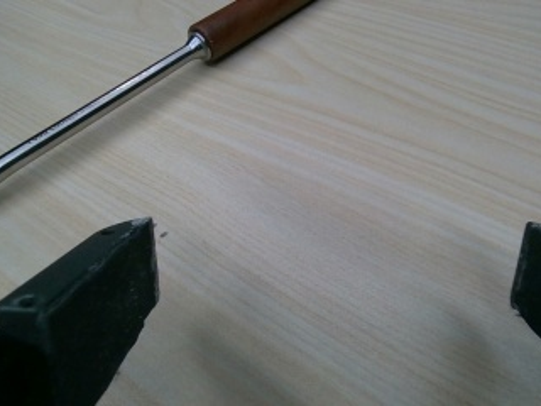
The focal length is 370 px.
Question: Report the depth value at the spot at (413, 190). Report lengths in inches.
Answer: approx. 5.2 inches

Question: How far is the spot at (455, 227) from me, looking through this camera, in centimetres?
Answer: approx. 12.2 centimetres

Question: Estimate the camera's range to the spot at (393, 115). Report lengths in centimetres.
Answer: approx. 15.4 centimetres

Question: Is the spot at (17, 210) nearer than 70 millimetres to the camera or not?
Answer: no

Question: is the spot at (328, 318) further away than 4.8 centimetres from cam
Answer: yes

